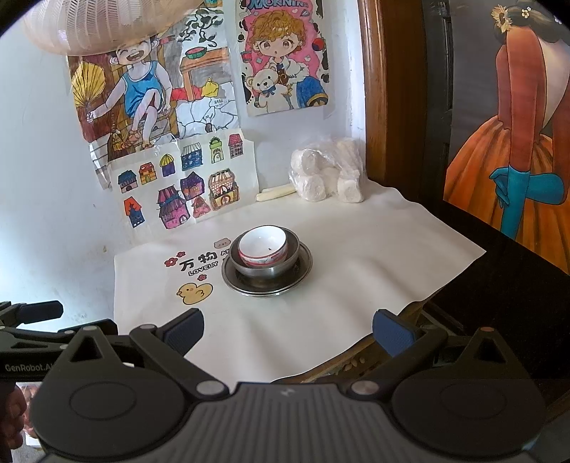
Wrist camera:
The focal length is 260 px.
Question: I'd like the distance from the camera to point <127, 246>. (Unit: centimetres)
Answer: ~61.5cm

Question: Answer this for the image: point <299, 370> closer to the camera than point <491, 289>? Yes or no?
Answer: Yes

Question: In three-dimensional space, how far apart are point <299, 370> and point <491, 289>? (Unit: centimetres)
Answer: ~82.2cm

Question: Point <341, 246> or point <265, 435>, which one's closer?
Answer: Point <265, 435>

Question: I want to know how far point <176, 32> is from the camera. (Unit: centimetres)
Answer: ~40.7cm

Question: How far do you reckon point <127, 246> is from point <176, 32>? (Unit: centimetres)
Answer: ~56.0cm

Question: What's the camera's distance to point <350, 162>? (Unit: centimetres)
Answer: ~65.8cm

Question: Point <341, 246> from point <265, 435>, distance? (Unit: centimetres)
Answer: ~52.0cm

